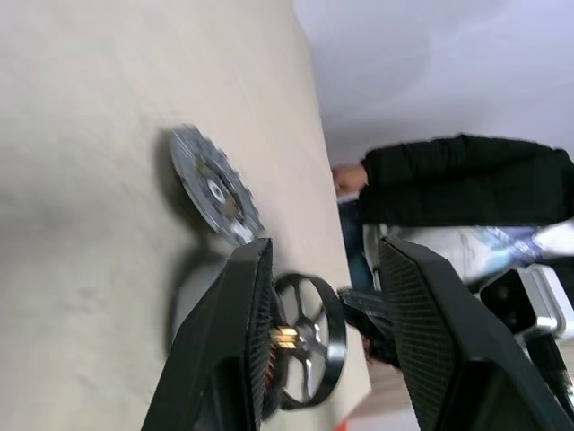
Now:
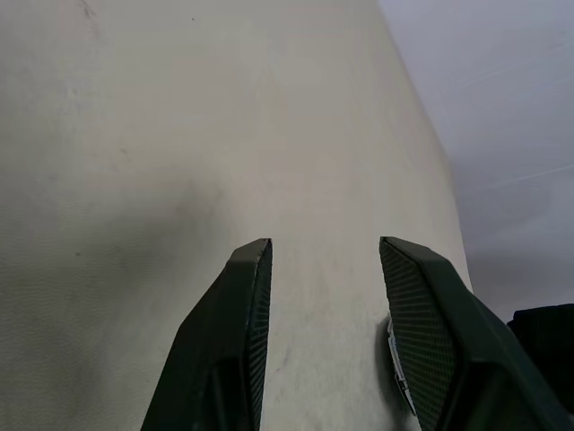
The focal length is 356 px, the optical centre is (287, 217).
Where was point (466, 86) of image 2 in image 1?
out of view
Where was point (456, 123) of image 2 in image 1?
out of view
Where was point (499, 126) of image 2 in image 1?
out of view
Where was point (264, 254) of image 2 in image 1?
on the gripper
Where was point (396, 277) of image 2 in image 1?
on the gripper
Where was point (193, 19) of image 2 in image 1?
out of view
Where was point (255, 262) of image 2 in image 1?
on the gripper
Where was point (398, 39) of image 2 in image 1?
out of view
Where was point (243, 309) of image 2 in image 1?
on the gripper
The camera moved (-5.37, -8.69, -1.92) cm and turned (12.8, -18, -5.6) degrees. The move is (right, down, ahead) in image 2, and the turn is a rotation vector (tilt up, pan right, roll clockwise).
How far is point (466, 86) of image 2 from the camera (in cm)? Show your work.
In image 1: out of view, so can't triangulate
Estimated depth ≈ 72.0 cm
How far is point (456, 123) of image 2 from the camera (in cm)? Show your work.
In image 1: out of view, so can't triangulate
Estimated depth ≈ 78.5 cm
